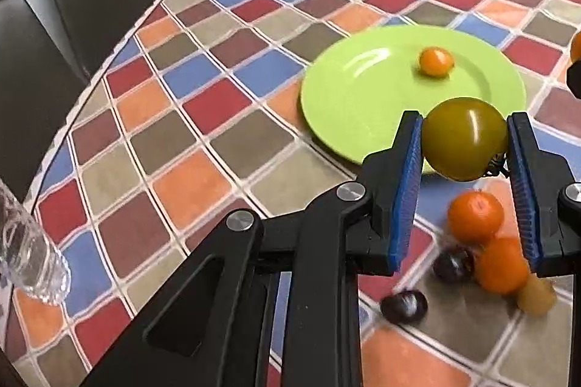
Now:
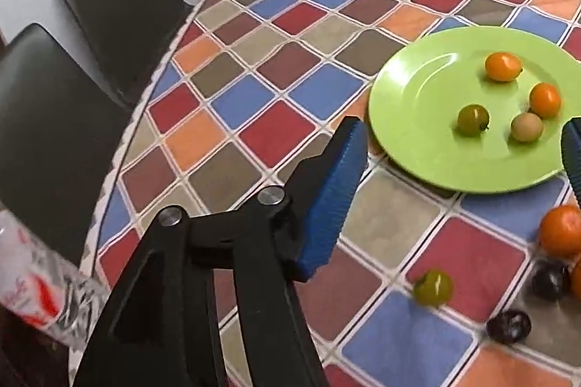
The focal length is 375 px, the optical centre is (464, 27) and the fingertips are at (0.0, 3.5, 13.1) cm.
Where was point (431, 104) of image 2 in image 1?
[361, 91]
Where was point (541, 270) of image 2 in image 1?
[443, 253]
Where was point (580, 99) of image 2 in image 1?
[509, 98]
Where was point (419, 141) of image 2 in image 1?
[344, 122]
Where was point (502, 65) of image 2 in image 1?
[435, 59]
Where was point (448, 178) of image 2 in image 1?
[366, 158]
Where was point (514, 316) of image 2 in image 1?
[409, 296]
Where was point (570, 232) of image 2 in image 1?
[478, 218]
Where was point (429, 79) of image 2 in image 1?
[364, 69]
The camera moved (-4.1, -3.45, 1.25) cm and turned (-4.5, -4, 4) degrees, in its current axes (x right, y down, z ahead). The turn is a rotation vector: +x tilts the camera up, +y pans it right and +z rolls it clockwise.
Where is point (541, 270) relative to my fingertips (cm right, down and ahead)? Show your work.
Same point in image 1: (443, 253)
Lens distortion: too large to triangulate
Depth ~ 21.2 cm
Right of the camera ~ 5.3 cm
Down from the camera ~ 16.5 cm
From the fingertips = (right, down, depth) - fingertips = (5.3, 16.5, 21.2) - (0.0, 3.5, 13.1) = (5.3, 13.0, 8.1) cm
Between the fingers? no
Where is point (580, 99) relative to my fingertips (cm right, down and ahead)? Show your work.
Same point in image 1: (509, 98)
Lens distortion: too large to triangulate
Depth ~ 34.7 cm
Right of the camera ~ 11.3 cm
Down from the camera ~ 7.0 cm
From the fingertips = (right, down, depth) - fingertips = (11.3, 7.0, 34.7) - (0.0, 3.5, 13.1) = (11.3, 3.5, 21.6) cm
Between the fingers? no
